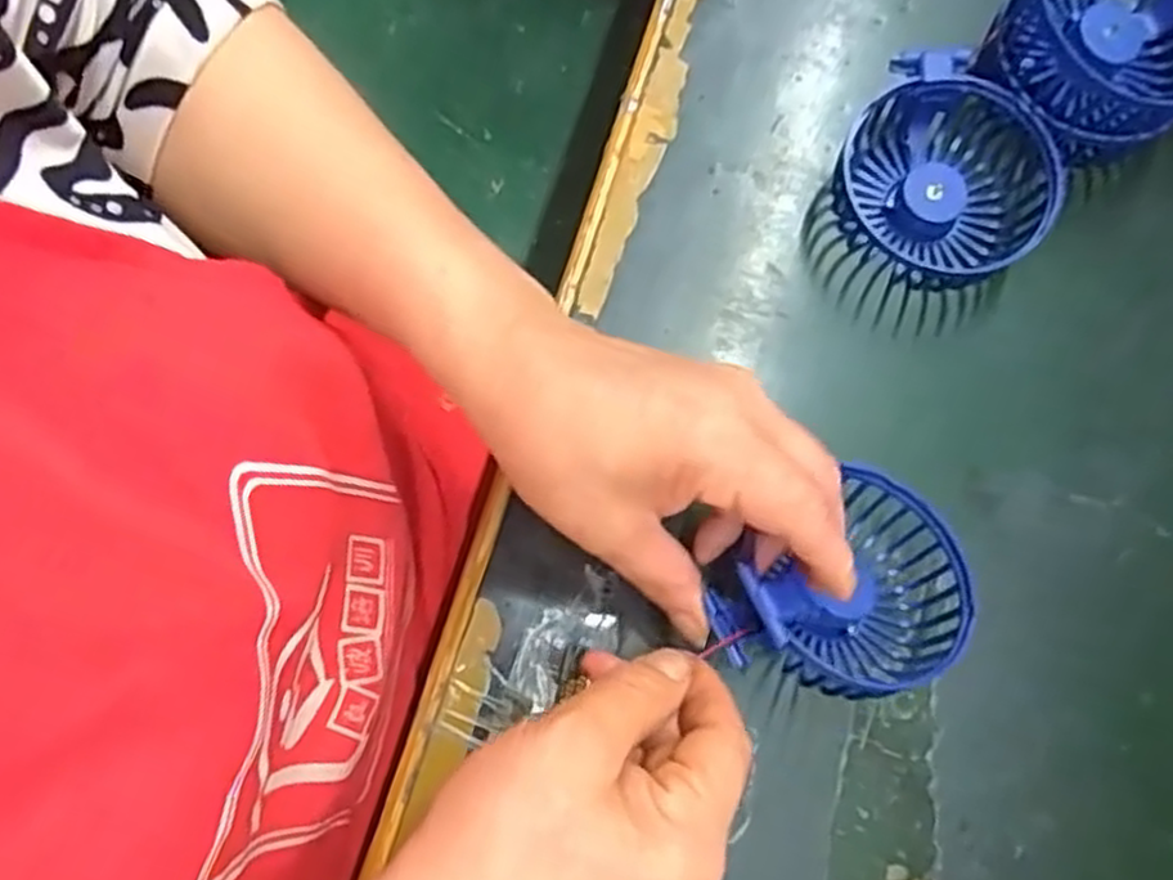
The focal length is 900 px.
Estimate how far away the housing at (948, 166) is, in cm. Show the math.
Opposite edges: (830, 179), (1066, 179)
Physical size ~ 10.2 cm
Apparent size = 1066 - 830 = 236 px
Depth = focal length * physical size / apparent size = 900 * 10.2 / 236 = 38.9 cm
